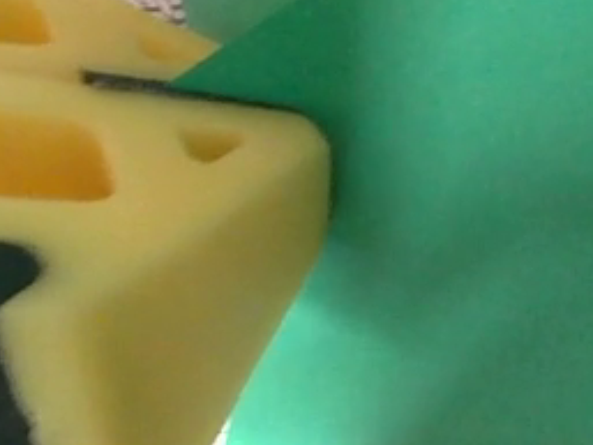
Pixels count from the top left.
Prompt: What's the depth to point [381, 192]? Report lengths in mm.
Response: 75 mm.

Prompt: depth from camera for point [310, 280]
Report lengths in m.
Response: 0.084 m.

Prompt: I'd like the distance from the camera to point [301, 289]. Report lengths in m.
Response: 0.085 m.

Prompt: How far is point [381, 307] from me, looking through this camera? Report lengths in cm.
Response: 7.8 cm.

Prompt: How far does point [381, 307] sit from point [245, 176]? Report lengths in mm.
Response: 19 mm.

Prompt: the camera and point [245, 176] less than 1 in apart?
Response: No.

